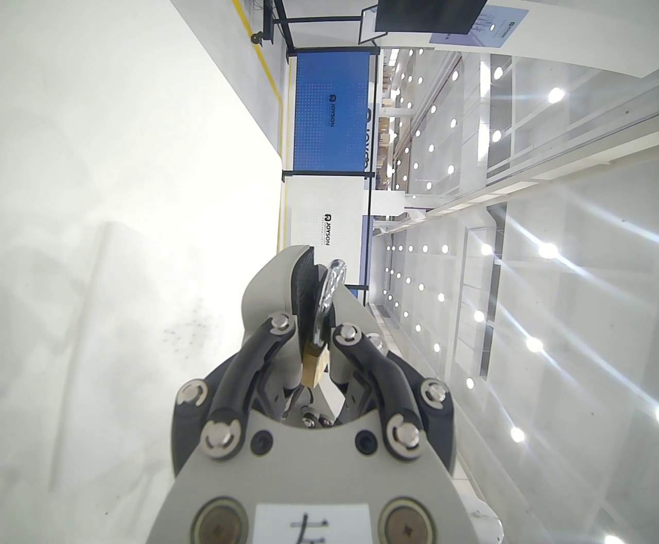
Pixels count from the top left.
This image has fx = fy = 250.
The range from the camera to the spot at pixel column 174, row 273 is 265 millimetres.
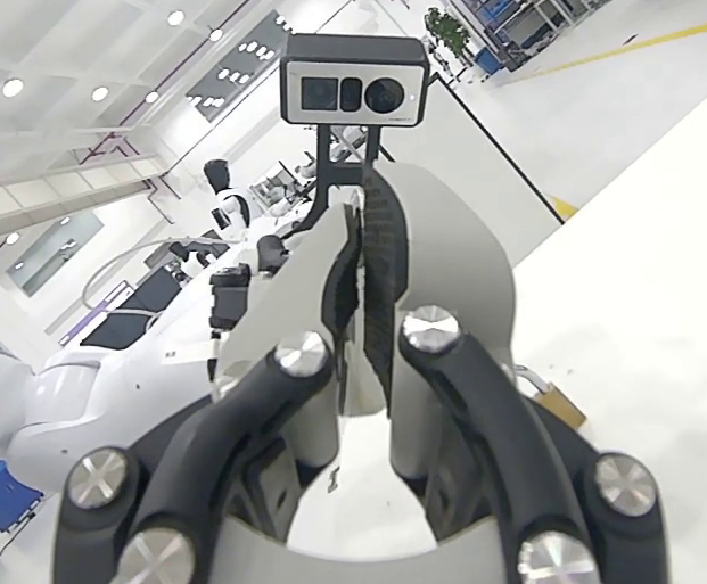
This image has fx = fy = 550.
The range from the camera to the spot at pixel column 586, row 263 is 524 millimetres.
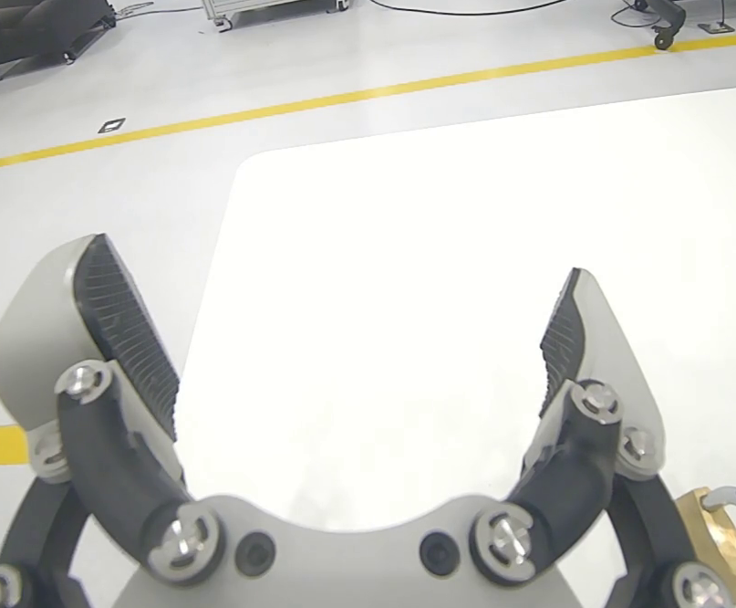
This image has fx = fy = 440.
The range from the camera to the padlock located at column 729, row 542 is 195 millimetres.
